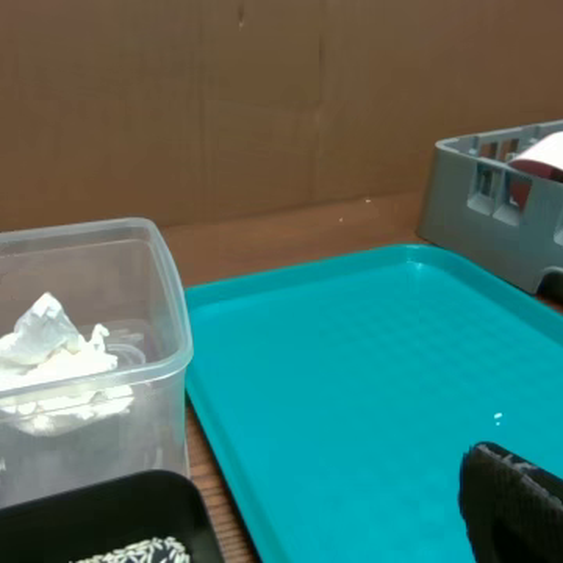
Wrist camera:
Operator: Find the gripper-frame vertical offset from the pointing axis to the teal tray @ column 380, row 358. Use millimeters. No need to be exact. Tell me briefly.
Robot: Shift 147 mm down.
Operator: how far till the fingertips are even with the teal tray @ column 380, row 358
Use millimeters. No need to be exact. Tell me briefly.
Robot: Something like 248 mm.
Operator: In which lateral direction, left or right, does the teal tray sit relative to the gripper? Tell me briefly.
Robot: Should be right.
